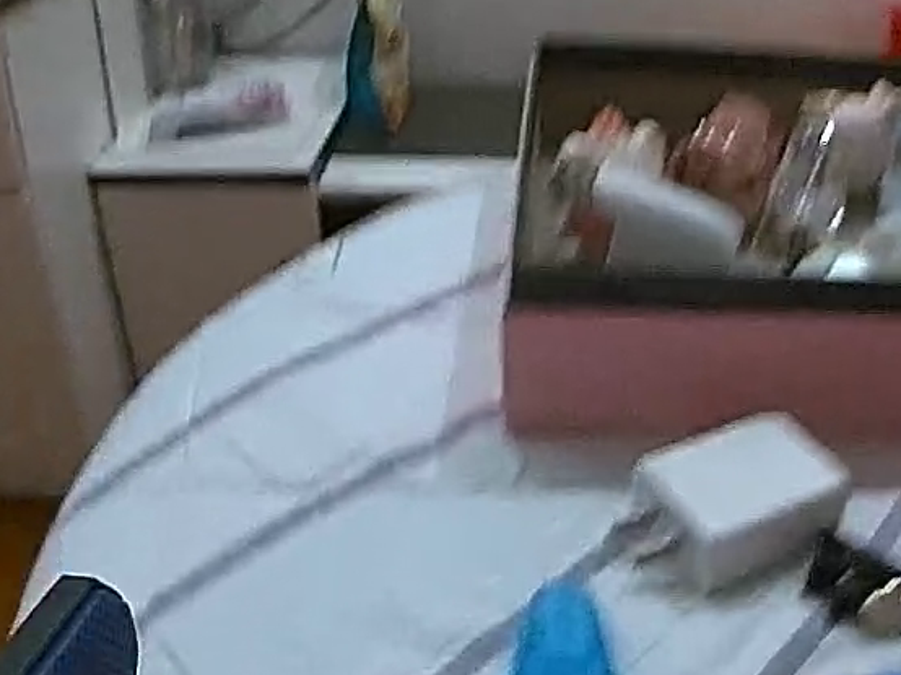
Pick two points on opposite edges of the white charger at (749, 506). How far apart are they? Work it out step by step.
Actual size ≈ 4.3 cm
Opposite edges: (718, 429), (774, 568)
Apparent size = √((774 - 718)² + (568 - 429)²) = 150 px
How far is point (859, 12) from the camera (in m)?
1.423
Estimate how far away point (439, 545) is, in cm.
26.7
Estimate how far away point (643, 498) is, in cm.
27.4
